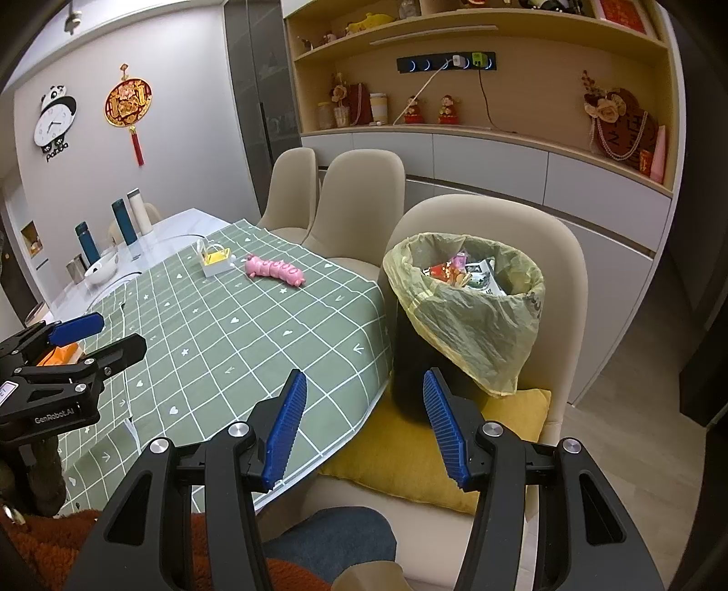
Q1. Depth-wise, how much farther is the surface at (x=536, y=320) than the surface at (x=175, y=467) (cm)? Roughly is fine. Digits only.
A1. 23

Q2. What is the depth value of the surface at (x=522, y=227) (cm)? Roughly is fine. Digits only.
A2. 41

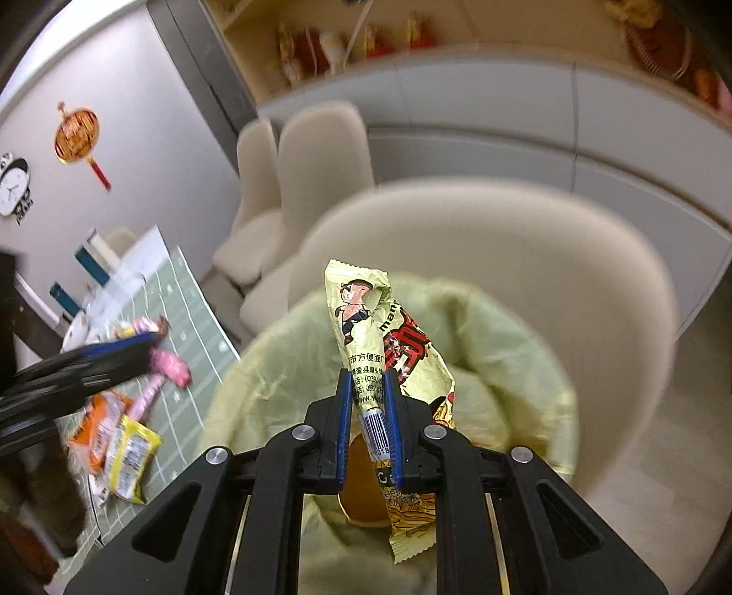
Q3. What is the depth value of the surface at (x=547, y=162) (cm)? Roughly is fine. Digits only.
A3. 44

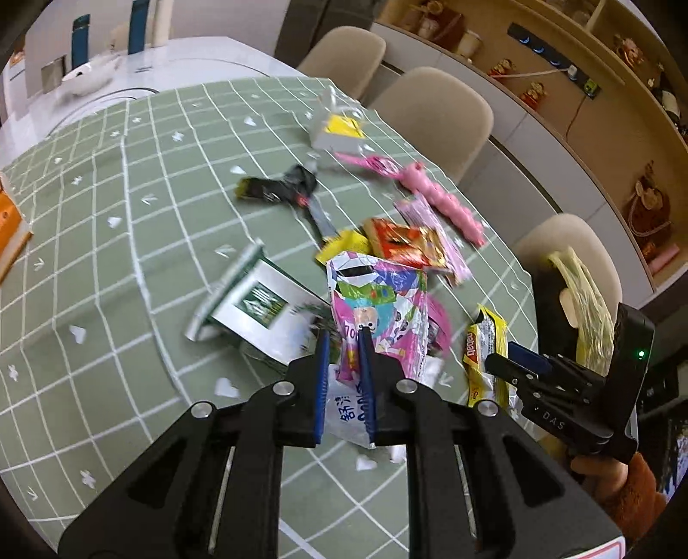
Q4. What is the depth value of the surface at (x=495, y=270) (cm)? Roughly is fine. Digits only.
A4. 31

